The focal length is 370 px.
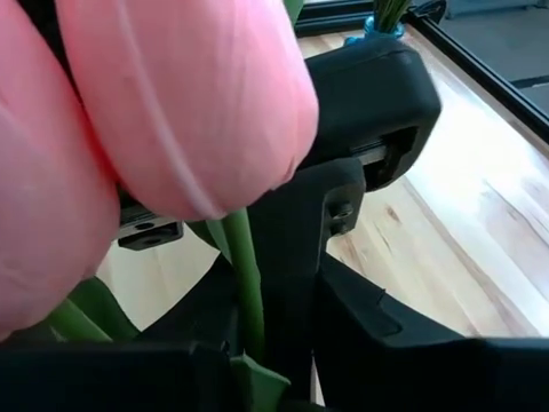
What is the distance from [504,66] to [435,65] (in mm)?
2026

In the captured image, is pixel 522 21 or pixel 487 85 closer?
pixel 487 85

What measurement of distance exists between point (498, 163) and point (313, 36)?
1.139 feet

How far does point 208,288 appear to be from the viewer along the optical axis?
77mm

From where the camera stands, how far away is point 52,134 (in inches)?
2.28

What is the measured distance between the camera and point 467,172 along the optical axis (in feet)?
1.58

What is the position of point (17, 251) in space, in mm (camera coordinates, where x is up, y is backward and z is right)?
(-8, -59, -43)

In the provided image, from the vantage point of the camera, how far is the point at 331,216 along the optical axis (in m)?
0.11

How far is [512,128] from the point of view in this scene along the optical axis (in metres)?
0.54

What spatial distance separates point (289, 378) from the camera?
0.09m

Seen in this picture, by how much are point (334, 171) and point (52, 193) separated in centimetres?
5.7

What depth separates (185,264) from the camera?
1.182ft

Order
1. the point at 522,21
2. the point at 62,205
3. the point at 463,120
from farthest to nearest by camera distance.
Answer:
the point at 522,21 > the point at 463,120 > the point at 62,205

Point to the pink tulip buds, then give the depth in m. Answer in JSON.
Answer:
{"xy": [88, 126], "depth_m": 0.064}

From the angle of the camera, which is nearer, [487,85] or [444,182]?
[444,182]

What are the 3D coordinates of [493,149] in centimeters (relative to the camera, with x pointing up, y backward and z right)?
(7.5, -51.4, 29.0)

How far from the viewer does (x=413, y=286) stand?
1.244 ft
